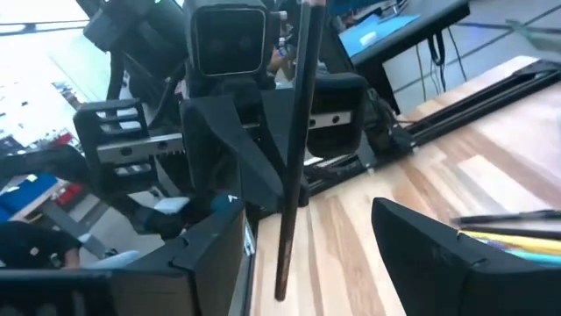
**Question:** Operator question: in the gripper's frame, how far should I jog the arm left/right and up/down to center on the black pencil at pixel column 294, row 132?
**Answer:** 0.005 m left; 0.026 m up

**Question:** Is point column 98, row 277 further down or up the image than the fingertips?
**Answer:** down

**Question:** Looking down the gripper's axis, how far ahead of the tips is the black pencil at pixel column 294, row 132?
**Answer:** 0.013 m

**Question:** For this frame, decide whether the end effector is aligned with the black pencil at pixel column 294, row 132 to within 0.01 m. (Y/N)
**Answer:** N

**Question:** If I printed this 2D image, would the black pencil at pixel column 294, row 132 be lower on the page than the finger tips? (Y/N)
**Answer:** N

